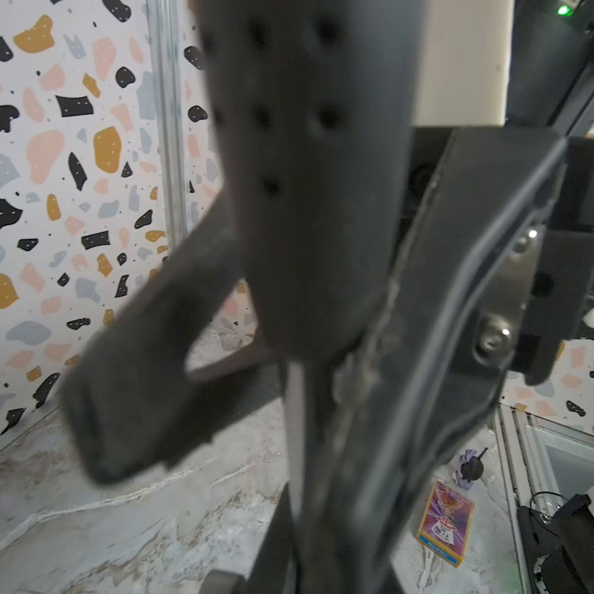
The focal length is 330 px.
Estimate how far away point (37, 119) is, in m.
0.434
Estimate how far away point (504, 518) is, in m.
0.498
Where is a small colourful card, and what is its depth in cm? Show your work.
Position in the image: (447, 516)
Endpoints: (438, 553), (457, 492)
Size in the image = √((457 − 438)² + (553 − 492)²) = 64 px
Physical size ≈ 8.5 cm
Depth = focal length × physical size ÷ size in the image = 330 × 8.5 ÷ 64 = 43.8 cm
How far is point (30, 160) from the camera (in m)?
0.439
